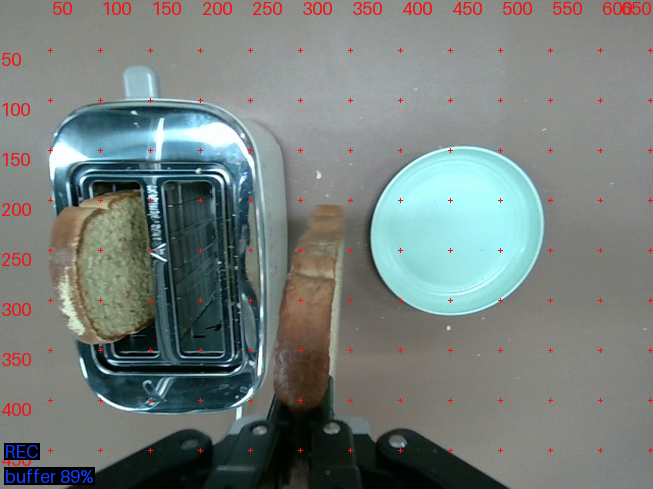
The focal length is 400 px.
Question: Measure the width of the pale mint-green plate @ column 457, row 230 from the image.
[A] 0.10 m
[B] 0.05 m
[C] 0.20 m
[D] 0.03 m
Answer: [C]

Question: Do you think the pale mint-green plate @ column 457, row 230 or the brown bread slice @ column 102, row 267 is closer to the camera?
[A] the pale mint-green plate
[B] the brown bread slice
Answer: [B]

